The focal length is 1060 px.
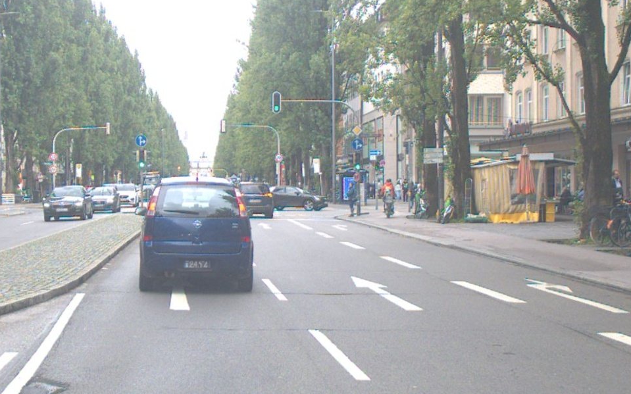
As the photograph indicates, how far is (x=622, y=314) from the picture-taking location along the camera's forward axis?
43.6 feet

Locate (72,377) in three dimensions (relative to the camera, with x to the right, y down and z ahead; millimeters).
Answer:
(-1942, 1384, 8390)

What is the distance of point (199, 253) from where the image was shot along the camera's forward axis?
47.9 feet

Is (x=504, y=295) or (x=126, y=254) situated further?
(x=126, y=254)

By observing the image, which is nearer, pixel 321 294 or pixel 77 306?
pixel 77 306

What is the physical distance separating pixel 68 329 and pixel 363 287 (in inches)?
228

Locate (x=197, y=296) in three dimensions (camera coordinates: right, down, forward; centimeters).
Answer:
(-164, 131, 1469)

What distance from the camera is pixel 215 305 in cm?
1374

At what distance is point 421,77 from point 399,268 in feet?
99.1

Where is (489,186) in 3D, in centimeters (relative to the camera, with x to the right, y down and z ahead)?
(667, -39, 4173)

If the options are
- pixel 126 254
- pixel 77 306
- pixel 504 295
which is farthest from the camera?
pixel 126 254

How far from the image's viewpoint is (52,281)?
15117mm

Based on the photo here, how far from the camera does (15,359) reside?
9.19 meters

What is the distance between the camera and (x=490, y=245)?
2723 centimetres

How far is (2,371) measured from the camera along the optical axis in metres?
8.53

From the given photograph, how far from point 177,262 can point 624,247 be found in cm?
1338

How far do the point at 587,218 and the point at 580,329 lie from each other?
1717 centimetres

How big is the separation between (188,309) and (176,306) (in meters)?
0.25

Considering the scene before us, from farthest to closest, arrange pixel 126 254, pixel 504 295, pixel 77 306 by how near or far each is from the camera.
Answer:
pixel 126 254
pixel 504 295
pixel 77 306

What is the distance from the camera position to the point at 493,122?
81.4 metres

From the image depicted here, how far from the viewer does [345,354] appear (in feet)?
32.6

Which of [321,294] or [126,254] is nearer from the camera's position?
[321,294]

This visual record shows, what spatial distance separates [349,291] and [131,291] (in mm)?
3175
